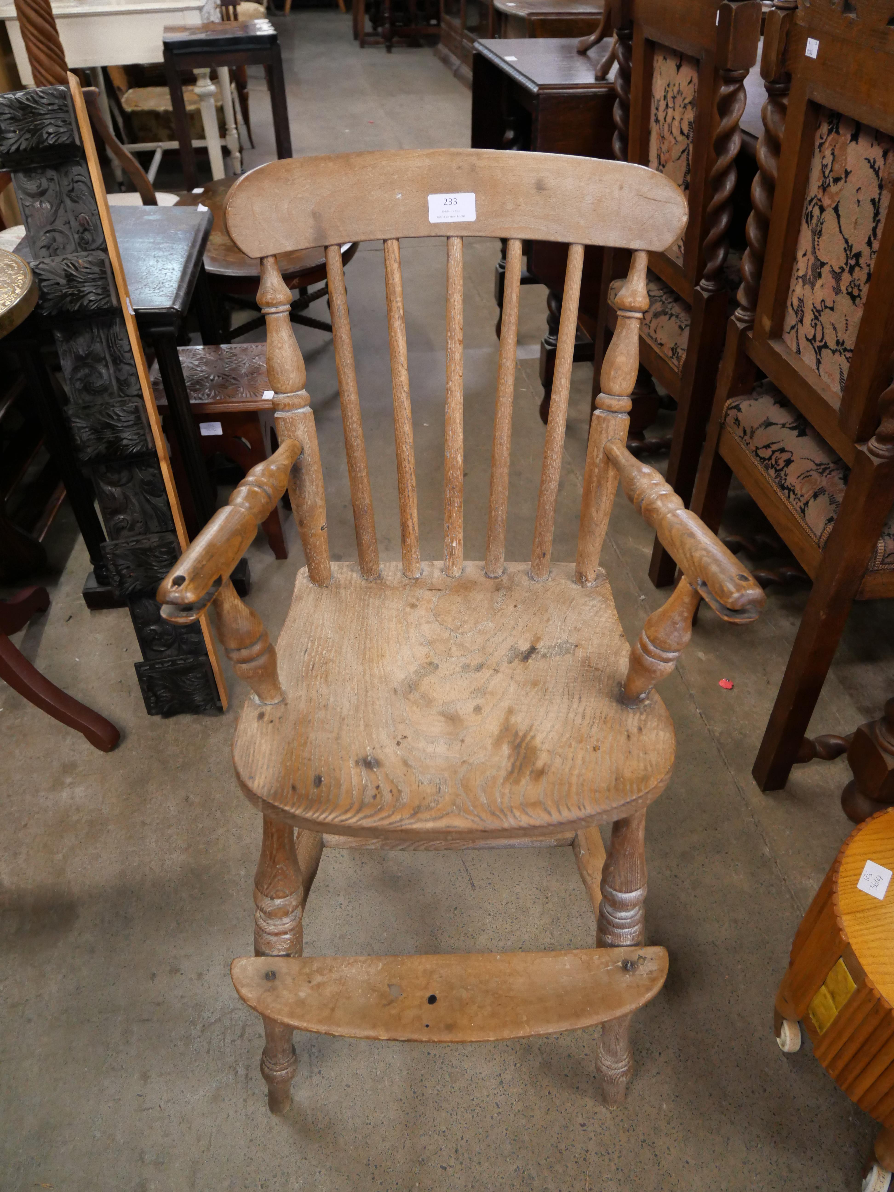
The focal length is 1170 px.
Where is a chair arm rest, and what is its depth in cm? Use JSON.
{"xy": [688, 539], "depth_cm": 88.1}
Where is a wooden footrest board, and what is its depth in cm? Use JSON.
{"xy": [452, 991], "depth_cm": 99.1}
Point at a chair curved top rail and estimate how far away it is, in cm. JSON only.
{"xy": [480, 174], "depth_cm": 102.5}
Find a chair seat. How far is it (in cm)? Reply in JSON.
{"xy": [451, 709], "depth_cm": 100.5}
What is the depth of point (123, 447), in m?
1.31
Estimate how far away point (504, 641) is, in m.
1.07
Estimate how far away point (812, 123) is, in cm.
114.1
